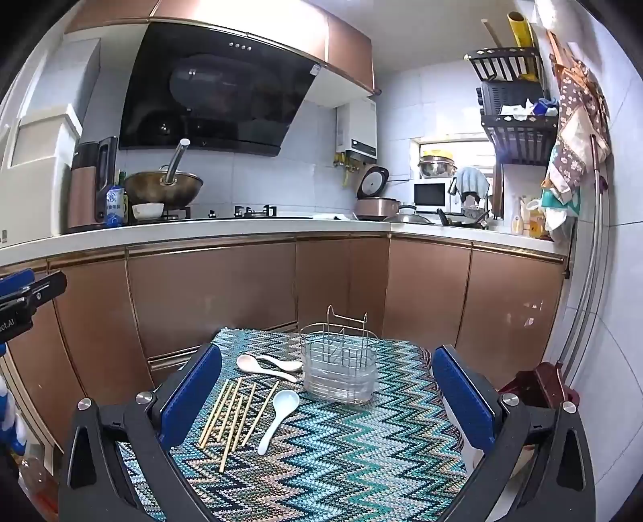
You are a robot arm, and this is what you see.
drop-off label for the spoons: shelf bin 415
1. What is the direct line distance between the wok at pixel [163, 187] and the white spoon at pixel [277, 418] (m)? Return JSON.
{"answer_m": 0.743}
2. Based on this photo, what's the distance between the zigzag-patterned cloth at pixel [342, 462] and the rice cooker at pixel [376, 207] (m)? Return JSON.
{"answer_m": 1.549}
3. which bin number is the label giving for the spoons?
bin 415
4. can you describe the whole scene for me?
it's a kitchen with shiny brown cabinets, a pale countertop and white tiled walls, with a black range hood over the stove. in front there's a surface with a teal, black and white zigzag pattern holding white spoons, some wooden sticks and a clear holder with a wire rack. black gripper jaws with blue pads reach in from both sides.
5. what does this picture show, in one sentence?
a robot-style gripper with blue pads in a kitchen, facing a zigzag-patterned surface with white spoons, chopsticks and a clear utensil holder on it.
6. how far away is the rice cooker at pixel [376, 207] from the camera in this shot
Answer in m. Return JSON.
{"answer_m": 1.619}
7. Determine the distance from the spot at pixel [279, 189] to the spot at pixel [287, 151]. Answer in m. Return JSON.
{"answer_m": 0.258}
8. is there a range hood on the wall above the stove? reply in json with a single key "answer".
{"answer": "yes"}
